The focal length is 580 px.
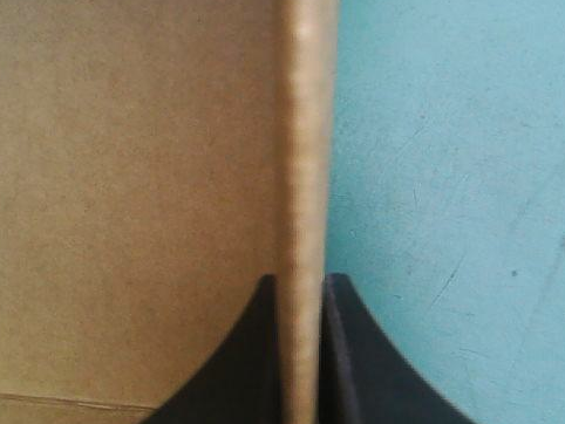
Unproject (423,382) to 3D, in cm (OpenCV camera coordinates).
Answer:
(2.0, 2.4, 8.3)

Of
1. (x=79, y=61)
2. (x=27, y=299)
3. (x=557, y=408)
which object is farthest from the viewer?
(x=557, y=408)

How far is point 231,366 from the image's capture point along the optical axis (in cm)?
8.6

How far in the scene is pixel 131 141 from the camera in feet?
0.53

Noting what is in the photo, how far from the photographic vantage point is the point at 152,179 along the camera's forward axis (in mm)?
165

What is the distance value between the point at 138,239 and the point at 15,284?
43 mm

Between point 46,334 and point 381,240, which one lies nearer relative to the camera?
point 46,334

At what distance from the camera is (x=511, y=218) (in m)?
0.37

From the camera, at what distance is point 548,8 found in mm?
388

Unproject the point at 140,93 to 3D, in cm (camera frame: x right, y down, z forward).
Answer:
(-3.8, -3.2, 15.5)

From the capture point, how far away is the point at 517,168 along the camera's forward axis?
0.37 meters

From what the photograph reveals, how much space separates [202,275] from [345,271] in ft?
0.71

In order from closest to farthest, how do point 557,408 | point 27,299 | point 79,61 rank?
point 79,61 < point 27,299 < point 557,408

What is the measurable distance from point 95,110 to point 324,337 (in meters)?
0.10

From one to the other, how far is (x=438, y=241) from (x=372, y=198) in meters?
0.05

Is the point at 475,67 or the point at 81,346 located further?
the point at 475,67

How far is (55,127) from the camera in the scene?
162mm

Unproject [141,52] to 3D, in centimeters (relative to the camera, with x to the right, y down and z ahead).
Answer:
(-3.7, -4.2, 15.1)

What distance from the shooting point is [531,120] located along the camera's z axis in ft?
1.24

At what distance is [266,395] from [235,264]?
9.1 centimetres

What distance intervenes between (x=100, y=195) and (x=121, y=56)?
41 mm

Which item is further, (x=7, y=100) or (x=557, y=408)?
(x=557, y=408)

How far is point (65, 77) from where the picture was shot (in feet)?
0.51
